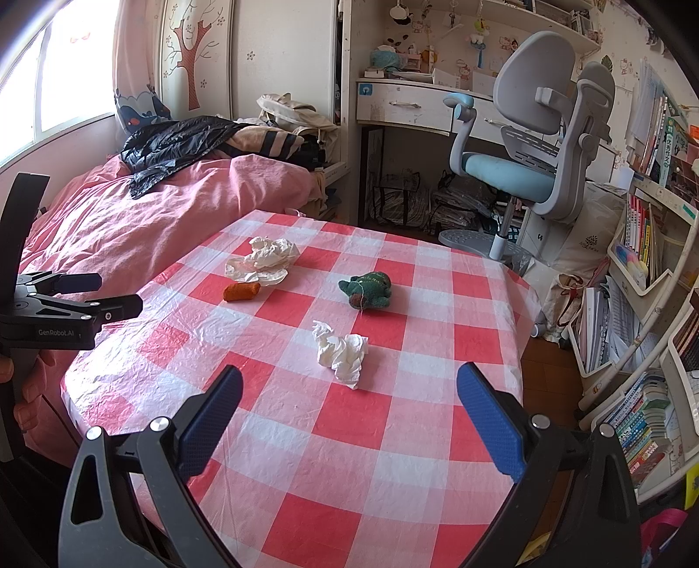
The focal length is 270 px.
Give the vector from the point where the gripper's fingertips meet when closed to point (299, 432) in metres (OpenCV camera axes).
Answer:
(-0.041, 0.077, 0.067)

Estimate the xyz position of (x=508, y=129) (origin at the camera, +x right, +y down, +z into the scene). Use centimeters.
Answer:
(40.6, -41.7, 50.1)

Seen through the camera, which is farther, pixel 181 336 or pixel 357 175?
pixel 357 175

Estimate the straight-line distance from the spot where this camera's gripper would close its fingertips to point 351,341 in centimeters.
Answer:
13.1

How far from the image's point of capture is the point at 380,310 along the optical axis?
12.44 inches

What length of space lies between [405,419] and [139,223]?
0.55 m

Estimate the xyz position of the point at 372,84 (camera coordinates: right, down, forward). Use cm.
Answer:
(10.0, -88.1, 87.7)

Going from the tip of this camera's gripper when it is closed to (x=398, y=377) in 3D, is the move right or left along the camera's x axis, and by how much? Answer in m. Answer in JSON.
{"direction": "right", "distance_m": 0.046}

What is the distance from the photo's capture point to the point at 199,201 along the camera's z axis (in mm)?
467

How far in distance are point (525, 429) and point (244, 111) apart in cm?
150.7

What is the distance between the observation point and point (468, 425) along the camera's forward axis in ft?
0.65

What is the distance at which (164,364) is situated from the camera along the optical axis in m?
0.23

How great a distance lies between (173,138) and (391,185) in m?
1.12

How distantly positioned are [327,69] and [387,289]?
1097 mm

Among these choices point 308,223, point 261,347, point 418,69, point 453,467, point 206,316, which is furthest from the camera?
point 418,69

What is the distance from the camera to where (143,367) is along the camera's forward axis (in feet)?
0.73

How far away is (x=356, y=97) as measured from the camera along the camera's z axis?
0.92 meters

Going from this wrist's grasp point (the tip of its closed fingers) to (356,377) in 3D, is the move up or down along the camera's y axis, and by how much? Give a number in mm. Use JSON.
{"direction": "down", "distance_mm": 38}

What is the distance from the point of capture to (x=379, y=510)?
0.14 meters

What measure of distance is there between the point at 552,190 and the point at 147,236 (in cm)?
87.7

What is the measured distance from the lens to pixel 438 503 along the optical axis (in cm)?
14.6

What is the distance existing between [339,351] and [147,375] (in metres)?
0.21

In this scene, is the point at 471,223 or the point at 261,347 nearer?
the point at 261,347

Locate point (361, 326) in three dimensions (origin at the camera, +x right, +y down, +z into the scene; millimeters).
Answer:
(14, 36, 295)

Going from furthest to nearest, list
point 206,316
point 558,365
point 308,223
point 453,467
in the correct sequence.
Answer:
point 558,365, point 308,223, point 206,316, point 453,467

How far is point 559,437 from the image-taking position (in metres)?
0.05
